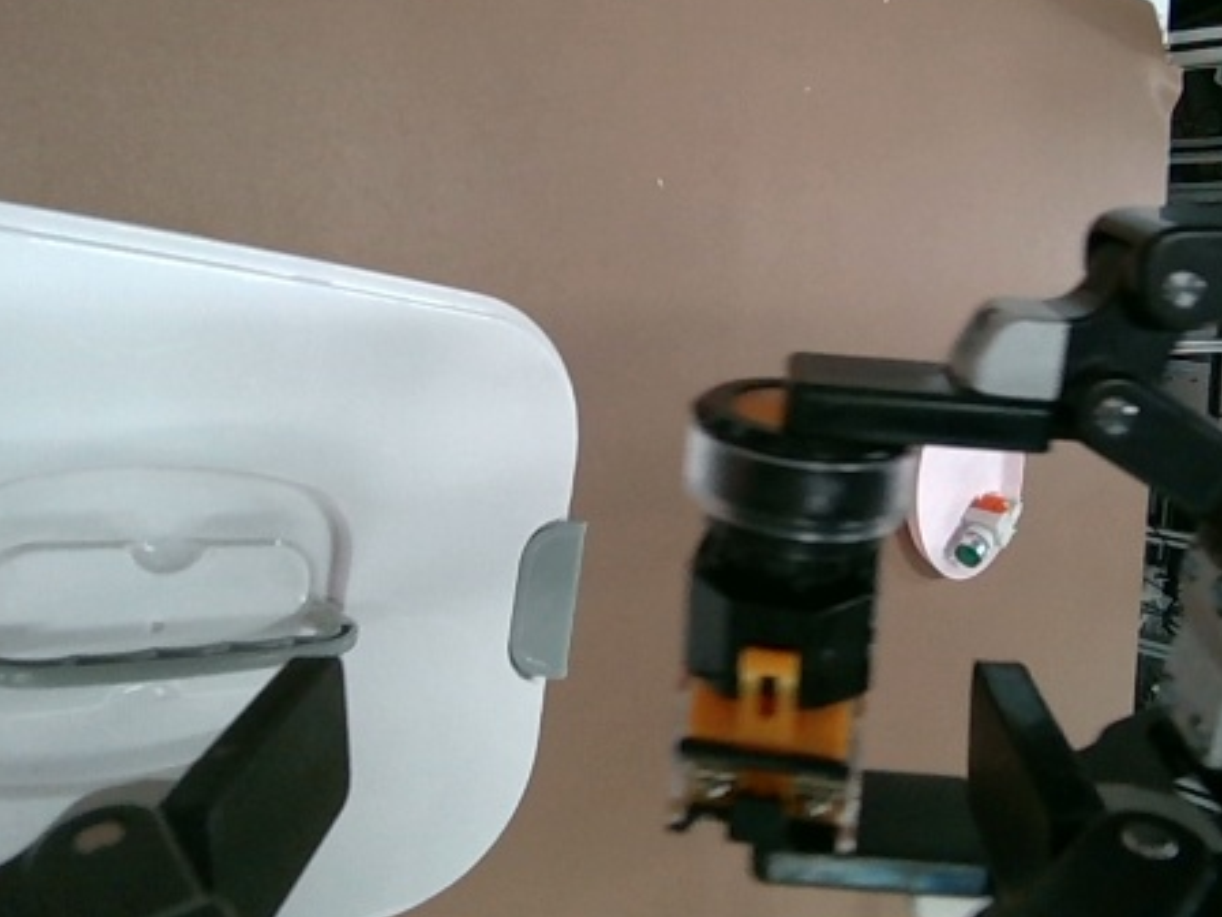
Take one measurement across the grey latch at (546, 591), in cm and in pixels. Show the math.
Real size ≈ 6.2 cm
Endpoints: (534, 676), (556, 522)
Size in the image = √((556 − 534)² + (676 − 522)²) = 156 px
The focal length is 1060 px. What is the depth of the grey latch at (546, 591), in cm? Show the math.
Distance = focal length × real size ÷ size in the image = 1060 × 6.2 ÷ 156 = 42.1 cm
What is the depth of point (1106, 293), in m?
0.194
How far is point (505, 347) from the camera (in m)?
0.414
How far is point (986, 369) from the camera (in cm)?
19.3
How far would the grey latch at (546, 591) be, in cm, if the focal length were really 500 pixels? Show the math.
Distance = focal length × real size ÷ size in the image = 500 × 6.2 ÷ 156 = 19.9 cm
